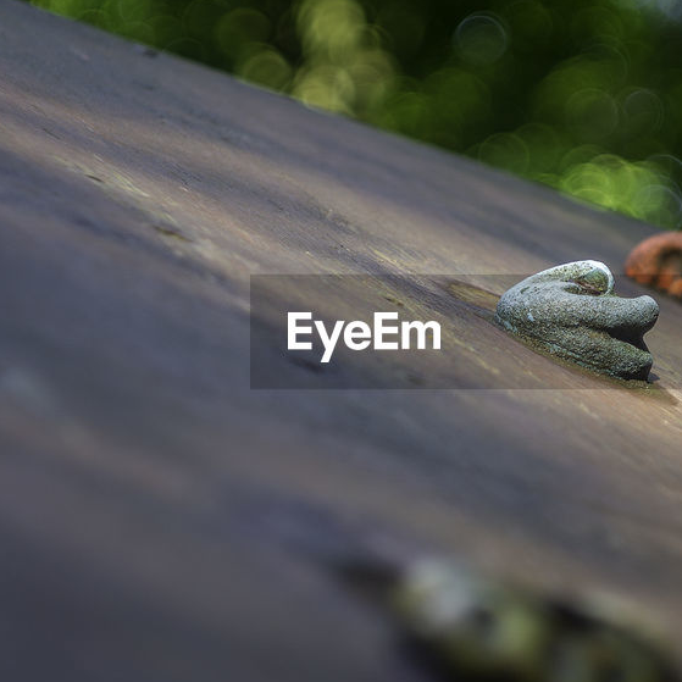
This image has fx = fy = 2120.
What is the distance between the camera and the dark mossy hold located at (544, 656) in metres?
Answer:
roughly 0.94 metres
